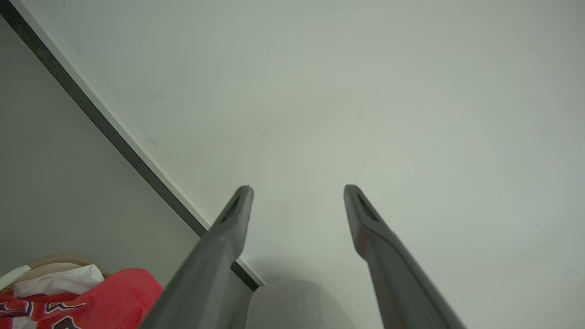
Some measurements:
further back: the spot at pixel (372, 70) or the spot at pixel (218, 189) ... The spot at pixel (218, 189).
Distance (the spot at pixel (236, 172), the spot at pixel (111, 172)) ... 317 mm.
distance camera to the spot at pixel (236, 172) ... 639 mm.
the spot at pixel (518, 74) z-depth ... 492 mm.
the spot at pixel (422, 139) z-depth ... 581 mm.
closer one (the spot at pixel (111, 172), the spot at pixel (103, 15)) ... The spot at pixel (103, 15).
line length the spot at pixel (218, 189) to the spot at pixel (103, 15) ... 476 mm.
